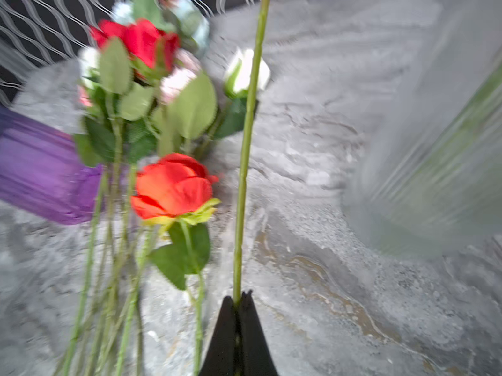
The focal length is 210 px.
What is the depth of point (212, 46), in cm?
35.5
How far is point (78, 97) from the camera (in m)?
0.430
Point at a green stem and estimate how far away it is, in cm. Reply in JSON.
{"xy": [104, 177], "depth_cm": 26.8}
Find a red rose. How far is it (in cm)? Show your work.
Position in the image: (140, 36)
Edges: (99, 25), (174, 53)
Size in the image = sqrt((174 - 99)^2 + (53 - 25)^2) = 80 px
Actual size: about 8.8 cm
Distance from the camera = focal length * actual size / size in the image = 210 * 8.8 / 80 = 23.1 cm
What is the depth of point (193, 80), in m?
0.222
